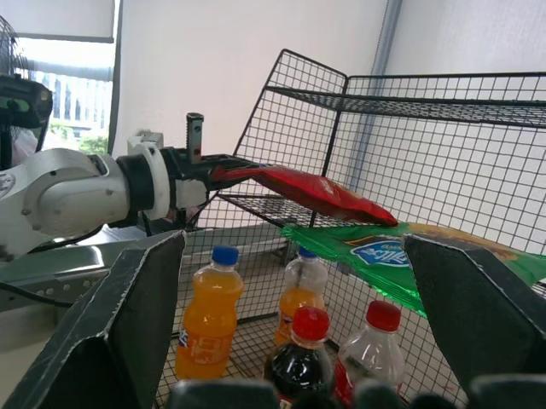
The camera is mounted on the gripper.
### Tell me how far into the scene pixel (386, 26) sits, measured from the camera. [mm] Just the number.
860

### What is the range offset of pixel (471, 29) behind pixel (413, 250), in mm? Just the number.
615

### Pixel (485, 290) or pixel (364, 239): which one is nearer the camera?
pixel (485, 290)

### Looking at this photo, what's the depth of pixel (93, 171), in mm? Just the number.
253

### dist pixel (364, 239) to pixel (386, 26), in mm? Just the number.
796

### How far is pixel (482, 276) from me, looking through this camera, in mm? Just the number.
69

### how far between pixel (413, 250) and pixel (482, 276)
[mm] Just the number.
28

